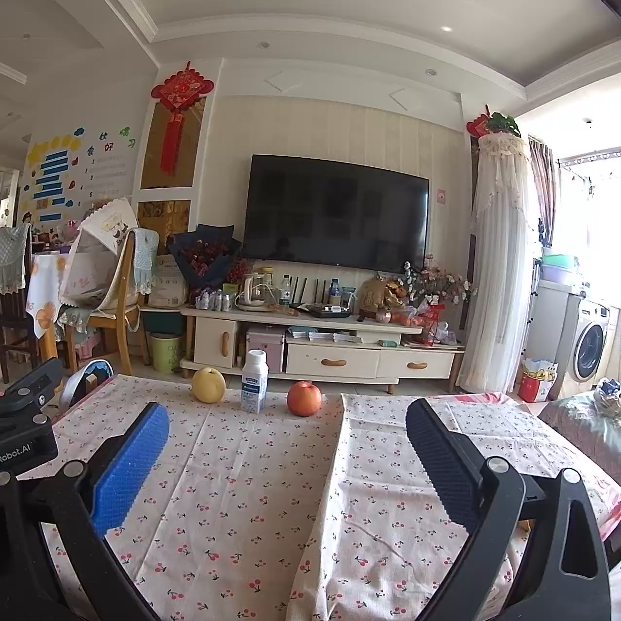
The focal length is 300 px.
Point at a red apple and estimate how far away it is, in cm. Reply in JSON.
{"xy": [305, 399], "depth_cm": 62.7}
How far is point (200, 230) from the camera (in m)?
1.83
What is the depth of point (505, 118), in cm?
132.8
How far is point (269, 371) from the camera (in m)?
1.71
